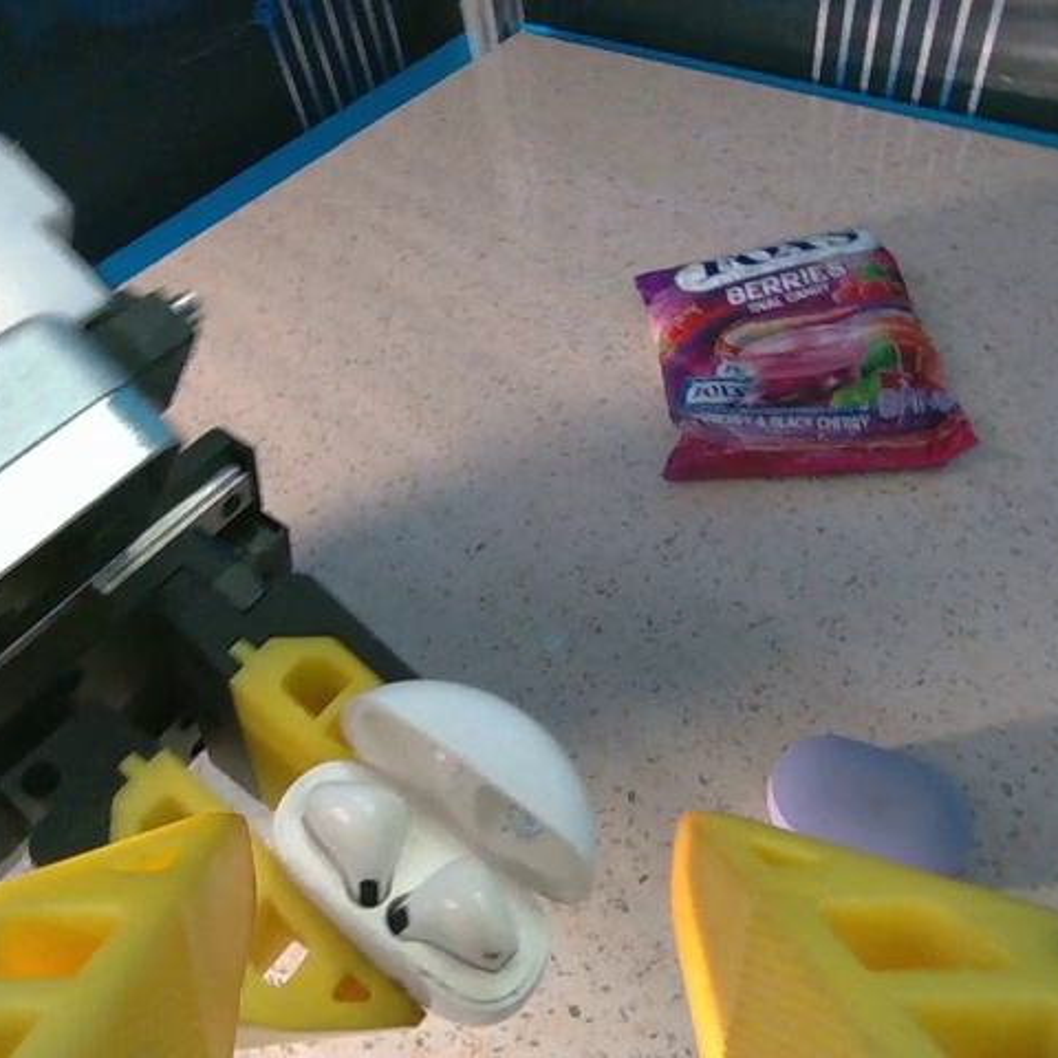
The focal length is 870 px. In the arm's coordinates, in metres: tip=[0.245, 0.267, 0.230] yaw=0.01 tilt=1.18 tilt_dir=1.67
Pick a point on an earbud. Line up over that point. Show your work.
Earbud: pixel (457, 913)
Going straight down, the gripper lands at: (523, 966)
Offset right in the image ~ -0.008 m
Offset up in the image ~ 0.006 m
Image right, in the arm's axes = (cos(yaw), sin(yaw)) = (cos(0.01), sin(0.01)) = (1.000, 0.010)
Image up, in the arm's axes = (-sin(yaw), cos(yaw)) = (-0.010, 1.000)
Move = offset right * image right + offset up * image up = -0.008 * (1.000, 0.010) + 0.006 * (-0.010, 1.000) = (-0.008, 0.006) m
Target = tip + move = (0.245, 0.267) + (-0.008, 0.006) = (0.237, 0.273) m
Distance to move = sqrt((-0.008)**2 + 0.006**2) = 0.010 m
Already lined up (within 0.02 m)? 0.010 < 0.02, so yes
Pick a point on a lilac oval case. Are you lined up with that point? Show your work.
Lilac oval case: pixel (869, 799)
Going straight down, the gripper lands at: (523, 966)
Offset right in the image ~ 0.093 m
Offset up in the image ~ 0.080 m
Image right, in the arm's axes = (cos(yaw), sin(yaw)) = (cos(0.01), sin(0.01)) = (1.000, 0.010)
Image up, in the arm's axes = (-sin(yaw), cos(yaw)) = (-0.010, 1.000)
Move = offset right * image right + offset up * image up = 0.093 * (1.000, 0.010) + 0.080 * (-0.010, 1.000) = (0.092, 0.081) m
Target = tip + move = (0.245, 0.267) + (0.092, 0.081) = (0.337, 0.348) m
Distance to move = sqrt(0.092**2 + 0.081**2) = 0.123 m
Lined up (within 0.02 m)? 0.123 >= 0.02, so no
